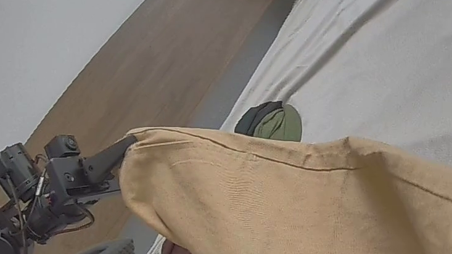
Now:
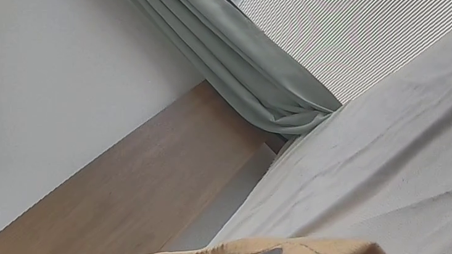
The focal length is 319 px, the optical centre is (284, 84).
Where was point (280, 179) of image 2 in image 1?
[311, 6]
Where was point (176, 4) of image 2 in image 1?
out of view
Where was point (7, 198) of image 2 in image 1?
[50, 75]
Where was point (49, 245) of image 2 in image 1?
[103, 106]
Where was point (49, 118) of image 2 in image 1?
out of view
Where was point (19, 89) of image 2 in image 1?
out of view
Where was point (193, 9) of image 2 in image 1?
out of view
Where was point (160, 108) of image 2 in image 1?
out of view
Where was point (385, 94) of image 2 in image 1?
out of view
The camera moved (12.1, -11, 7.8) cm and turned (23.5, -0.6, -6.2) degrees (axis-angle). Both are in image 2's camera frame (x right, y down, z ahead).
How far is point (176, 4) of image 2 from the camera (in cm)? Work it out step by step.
In image 1: out of view, so can't triangulate
Estimated depth ≈ 132.6 cm
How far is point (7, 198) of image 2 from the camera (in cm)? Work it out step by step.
In image 1: (50, 75)
Lens distortion: too large to triangulate
Estimated depth ≈ 79.2 cm
